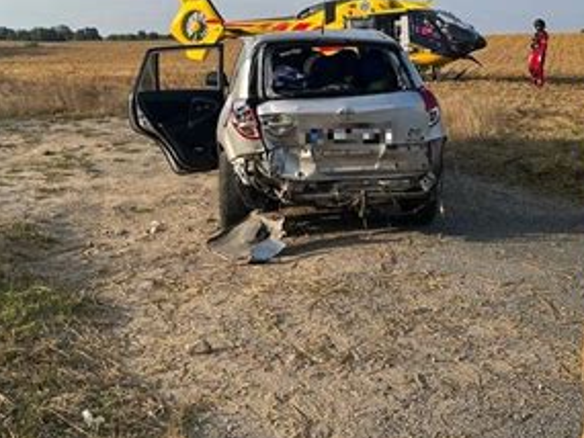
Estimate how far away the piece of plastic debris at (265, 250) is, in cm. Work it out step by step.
Edge pixels: (248, 260), (285, 242)
Real span ≈ 31.4 cm
Span in the image = √((285 - 248)² + (260 - 242)²) = 41 px
Focal length ≈ 830 px
Distance from the camera = focal length · real span / span in the image = 830 · 31.4 / 41 = 635.7 cm
